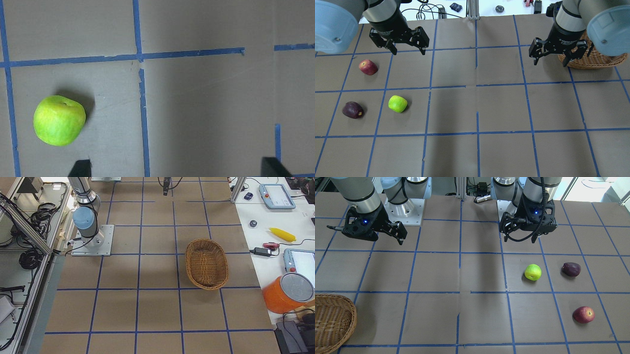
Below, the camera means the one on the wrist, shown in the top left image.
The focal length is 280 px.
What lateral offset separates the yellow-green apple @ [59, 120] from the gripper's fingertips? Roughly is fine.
6 inches left.
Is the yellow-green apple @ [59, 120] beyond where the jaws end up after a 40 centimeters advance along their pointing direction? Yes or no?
No.
